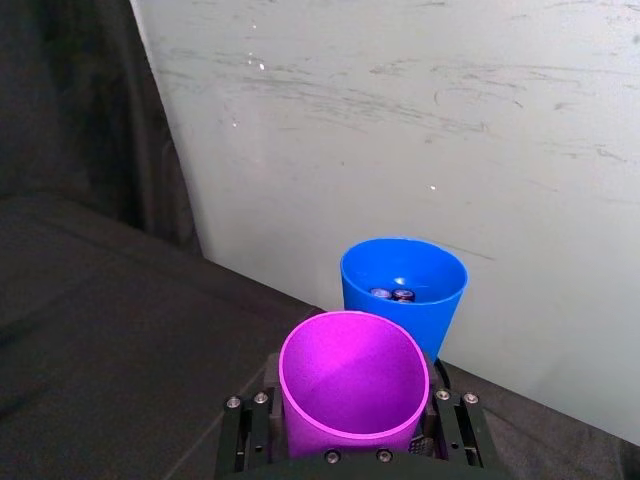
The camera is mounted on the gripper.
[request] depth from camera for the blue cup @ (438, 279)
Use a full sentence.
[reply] The camera depth at the blue cup @ (438, 279) is 22.3 centimeters.
